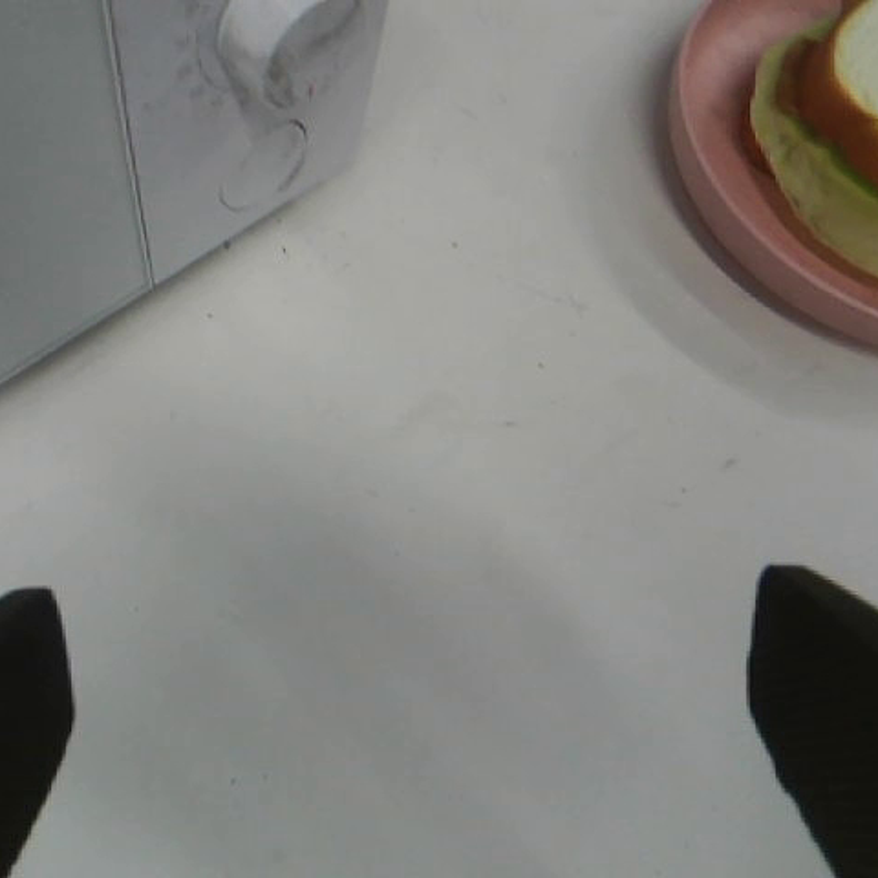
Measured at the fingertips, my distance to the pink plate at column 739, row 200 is 0.317 meters.
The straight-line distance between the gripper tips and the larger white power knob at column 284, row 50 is 0.166 meters.
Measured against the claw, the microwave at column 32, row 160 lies left.
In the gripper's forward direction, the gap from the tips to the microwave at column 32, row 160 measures 0.128 meters.
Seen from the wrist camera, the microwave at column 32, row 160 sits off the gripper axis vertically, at 0.048 meters up.
